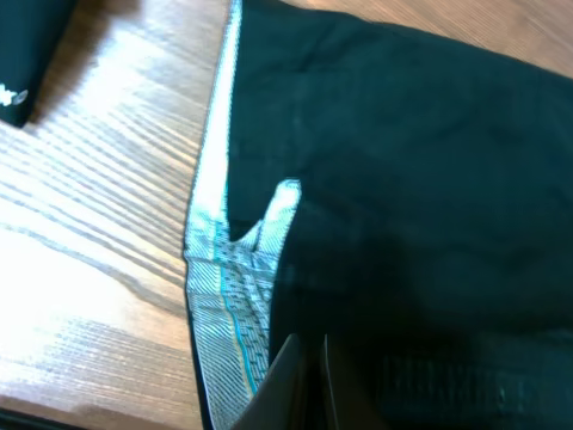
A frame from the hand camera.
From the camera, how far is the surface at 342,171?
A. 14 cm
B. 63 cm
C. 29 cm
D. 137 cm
C. 29 cm
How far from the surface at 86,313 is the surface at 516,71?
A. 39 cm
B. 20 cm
A. 39 cm
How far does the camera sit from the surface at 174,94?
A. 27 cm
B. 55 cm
A. 27 cm
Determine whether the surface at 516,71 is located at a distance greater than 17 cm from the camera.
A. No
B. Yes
B. Yes
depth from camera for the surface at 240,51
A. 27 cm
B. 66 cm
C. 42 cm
A. 27 cm
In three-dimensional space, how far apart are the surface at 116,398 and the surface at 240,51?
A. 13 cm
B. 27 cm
B. 27 cm
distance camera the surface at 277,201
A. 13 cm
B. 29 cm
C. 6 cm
B. 29 cm
